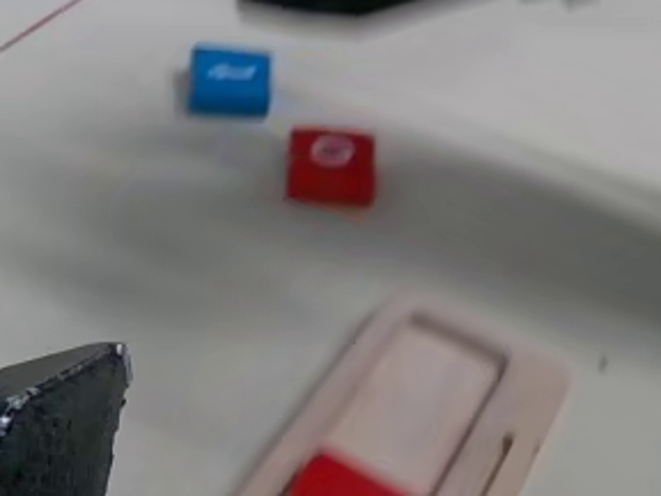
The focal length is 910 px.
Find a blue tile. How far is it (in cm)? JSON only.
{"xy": [228, 81], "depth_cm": 32.7}
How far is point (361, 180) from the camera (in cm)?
30.9
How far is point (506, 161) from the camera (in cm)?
33.4
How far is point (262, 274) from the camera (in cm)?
28.2
